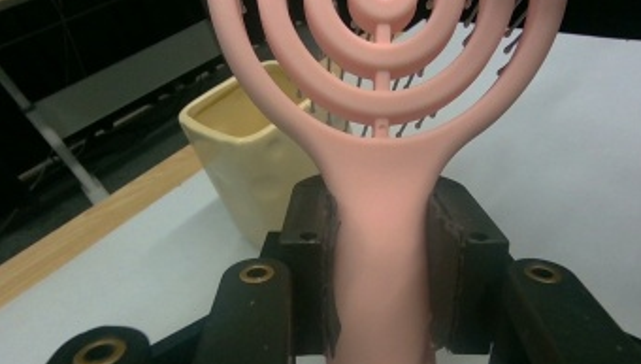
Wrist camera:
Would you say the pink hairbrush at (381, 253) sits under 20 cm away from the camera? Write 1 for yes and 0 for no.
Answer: 1
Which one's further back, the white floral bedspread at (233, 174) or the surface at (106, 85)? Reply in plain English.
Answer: I'd need a view that shows the white floral bedspread, and this one doesn't.
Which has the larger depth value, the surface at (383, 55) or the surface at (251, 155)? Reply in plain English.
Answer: The surface at (251, 155) is farther.
